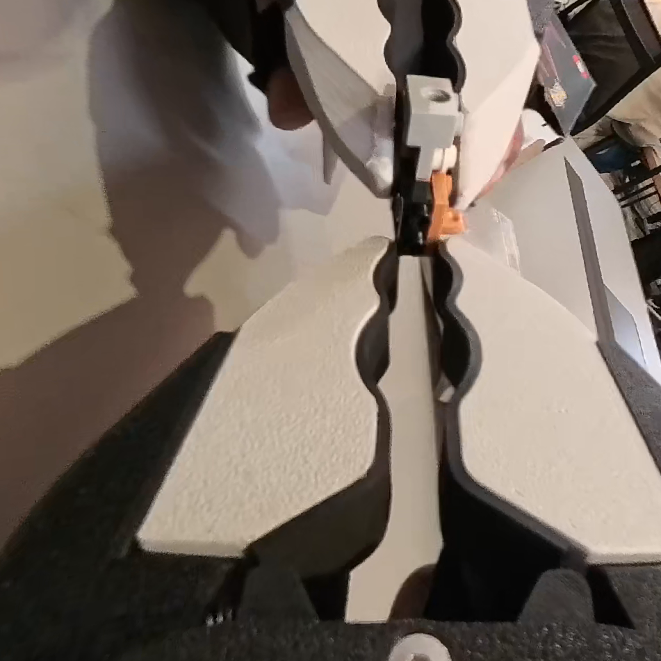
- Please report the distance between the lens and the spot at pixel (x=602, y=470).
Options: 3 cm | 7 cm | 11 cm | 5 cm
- 7 cm
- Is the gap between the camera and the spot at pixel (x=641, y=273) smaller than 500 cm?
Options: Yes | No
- Yes
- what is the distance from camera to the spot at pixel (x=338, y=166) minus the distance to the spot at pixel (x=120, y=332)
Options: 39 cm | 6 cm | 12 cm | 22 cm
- 12 cm
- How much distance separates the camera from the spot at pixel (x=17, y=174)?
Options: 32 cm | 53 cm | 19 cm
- 19 cm
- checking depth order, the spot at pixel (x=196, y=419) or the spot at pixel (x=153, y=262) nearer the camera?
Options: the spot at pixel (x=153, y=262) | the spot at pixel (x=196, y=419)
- the spot at pixel (x=196, y=419)
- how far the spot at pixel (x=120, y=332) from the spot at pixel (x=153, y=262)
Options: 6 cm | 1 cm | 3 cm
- 3 cm
